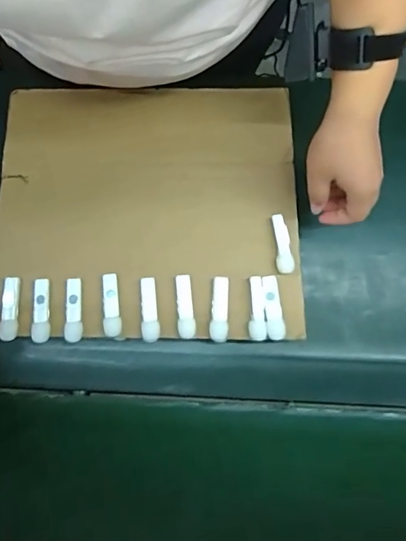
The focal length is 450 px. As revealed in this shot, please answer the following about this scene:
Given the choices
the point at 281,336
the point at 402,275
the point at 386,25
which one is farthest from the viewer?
the point at 402,275

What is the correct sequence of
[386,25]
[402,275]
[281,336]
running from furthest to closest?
[402,275], [281,336], [386,25]

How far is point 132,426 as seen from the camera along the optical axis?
57.4 centimetres

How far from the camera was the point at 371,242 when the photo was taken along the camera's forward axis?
0.593m

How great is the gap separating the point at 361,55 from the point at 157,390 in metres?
0.411

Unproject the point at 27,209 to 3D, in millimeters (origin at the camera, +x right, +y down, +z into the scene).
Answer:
(-209, -74, 510)

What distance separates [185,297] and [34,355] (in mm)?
207

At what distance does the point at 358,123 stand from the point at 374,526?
427 mm

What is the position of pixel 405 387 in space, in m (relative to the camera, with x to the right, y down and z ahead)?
(0.223, 0.121, 0.577)

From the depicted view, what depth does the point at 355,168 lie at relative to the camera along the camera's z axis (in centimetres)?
42.8

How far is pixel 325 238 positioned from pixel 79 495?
0.403m

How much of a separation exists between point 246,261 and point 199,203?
0.086 metres

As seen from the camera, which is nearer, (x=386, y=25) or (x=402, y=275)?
(x=386, y=25)

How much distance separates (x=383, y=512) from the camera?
0.571m

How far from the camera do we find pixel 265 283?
1.679 ft

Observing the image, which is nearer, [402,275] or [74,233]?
[74,233]

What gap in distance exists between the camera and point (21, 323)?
497 mm

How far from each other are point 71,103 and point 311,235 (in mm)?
348

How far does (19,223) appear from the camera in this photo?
50.4 cm

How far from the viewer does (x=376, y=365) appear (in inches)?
22.60

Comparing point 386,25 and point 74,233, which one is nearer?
point 386,25

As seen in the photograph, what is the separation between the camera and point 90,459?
0.544 m

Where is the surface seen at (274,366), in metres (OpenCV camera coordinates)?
(0.078, 0.103, 0.576)
